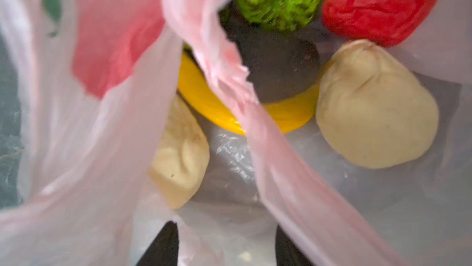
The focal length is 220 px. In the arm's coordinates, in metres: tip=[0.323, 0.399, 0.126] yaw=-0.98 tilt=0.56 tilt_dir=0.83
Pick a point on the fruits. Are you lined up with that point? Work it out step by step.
Fruits: pixel (284, 60)
Spot straight below the gripper: (250, 174)
Gap right in the picture ≈ 0.028 m
Gap up in the picture ≈ 0.087 m
Picture right, in the arm's axes = (cos(yaw), sin(yaw)) = (cos(-0.98), sin(-0.98)) = (0.557, -0.830)
Picture up, in the arm's axes = (-sin(yaw), cos(yaw)) = (0.830, 0.557)
Move = gap right × picture right + gap up × picture up = 0.028 × (0.557, -0.830) + 0.087 × (0.830, 0.557) = (0.088, 0.025) m
Goal = tip + move = (0.323, 0.399) + (0.088, 0.025) = (0.411, 0.424) m
Length of the move = √(0.088² + 0.025²) = 0.091 m
Lined up (within 0.02 m)? 0.091 ≥ 0.02, so no
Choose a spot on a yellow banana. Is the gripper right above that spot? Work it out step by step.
Yellow banana: pixel (284, 115)
Spot straight below the gripper: (250, 174)
Gap right in the picture ≈ 0.029 m
Gap up in the picture ≈ 0.049 m
Picture right, in the arm's axes = (cos(yaw), sin(yaw)) = (cos(-0.98), sin(-0.98)) = (0.557, -0.830)
Picture up, in the arm's axes = (-sin(yaw), cos(yaw)) = (0.830, 0.557)
Move = gap right × picture right + gap up × picture up = 0.029 × (0.557, -0.830) + 0.049 × (0.830, 0.557) = (0.057, 0.003) m
Goal = tip + move = (0.323, 0.399) + (0.057, 0.003) = (0.380, 0.402) m
Length of the move = √(0.057² + 0.003²) = 0.057 m
Lined up (within 0.02 m)? 0.057 ≥ 0.02, so no
